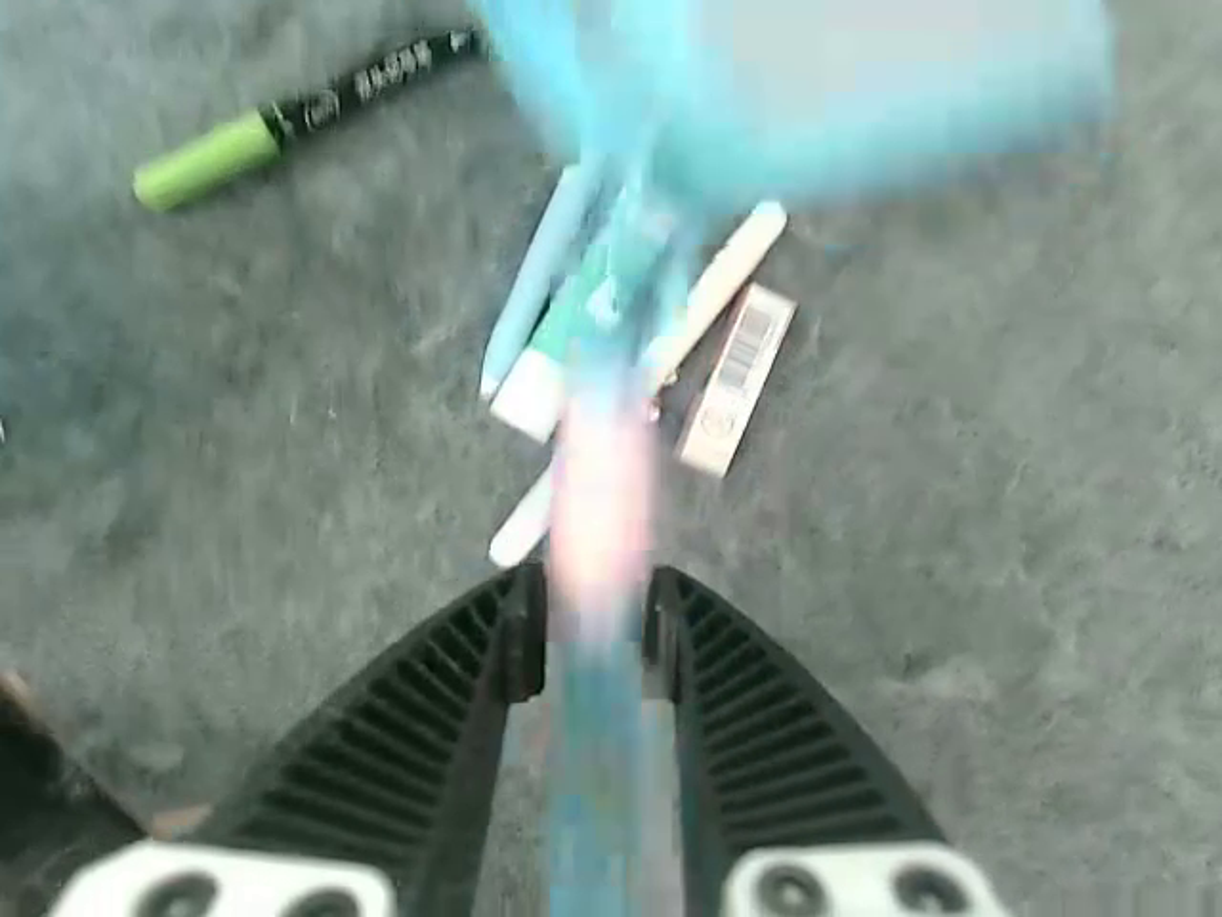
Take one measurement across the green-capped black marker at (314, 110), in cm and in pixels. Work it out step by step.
True size ≈ 10.8 cm
Opposite edges: (136, 195), (477, 33)
Apparent size = √((477 - 136)² + (195 - 33)²) = 378 px
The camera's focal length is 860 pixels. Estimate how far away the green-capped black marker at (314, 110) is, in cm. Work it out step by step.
Distance from the camera = focal length × true size / apparent size = 860 × 10.8 / 378 = 24.6 cm
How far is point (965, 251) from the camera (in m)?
0.28
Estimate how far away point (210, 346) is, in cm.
25.3
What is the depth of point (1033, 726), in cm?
29.2
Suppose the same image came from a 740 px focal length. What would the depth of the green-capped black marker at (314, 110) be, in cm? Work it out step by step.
Distance from the camera = focal length × true size / apparent size = 740 × 10.8 / 378 = 21.1 cm
